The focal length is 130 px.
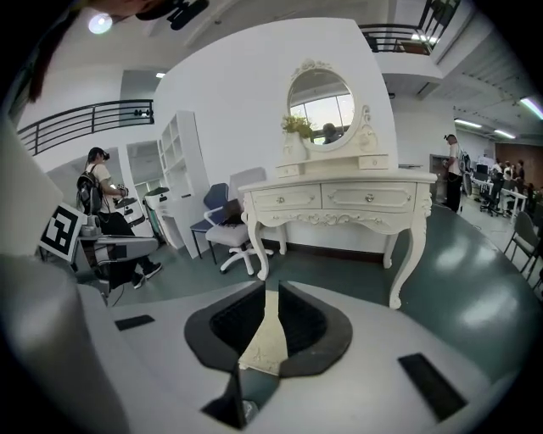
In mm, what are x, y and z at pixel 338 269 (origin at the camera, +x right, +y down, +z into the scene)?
(541, 418, 928)

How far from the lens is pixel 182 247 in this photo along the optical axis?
1.788 m

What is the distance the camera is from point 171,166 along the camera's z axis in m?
1.539

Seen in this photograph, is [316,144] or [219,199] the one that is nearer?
[316,144]

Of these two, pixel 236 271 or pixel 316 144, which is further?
pixel 236 271

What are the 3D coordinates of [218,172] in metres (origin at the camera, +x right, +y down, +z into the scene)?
(-0.644, -0.553, 1.422)

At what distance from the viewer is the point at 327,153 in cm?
76.9

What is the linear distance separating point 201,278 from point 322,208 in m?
1.247

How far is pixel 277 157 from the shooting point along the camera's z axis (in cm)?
98.9

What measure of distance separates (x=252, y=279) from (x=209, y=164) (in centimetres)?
142.4

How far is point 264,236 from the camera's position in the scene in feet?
4.725

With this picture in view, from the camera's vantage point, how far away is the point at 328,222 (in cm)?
56.6

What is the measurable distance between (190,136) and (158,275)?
5.880 ft

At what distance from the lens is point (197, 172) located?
144.2cm

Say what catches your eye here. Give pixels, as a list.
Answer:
- cream stool (265, 341)

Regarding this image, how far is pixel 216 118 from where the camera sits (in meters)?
1.126

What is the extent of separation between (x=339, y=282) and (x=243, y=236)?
0.785 metres

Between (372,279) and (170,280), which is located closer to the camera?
(372,279)
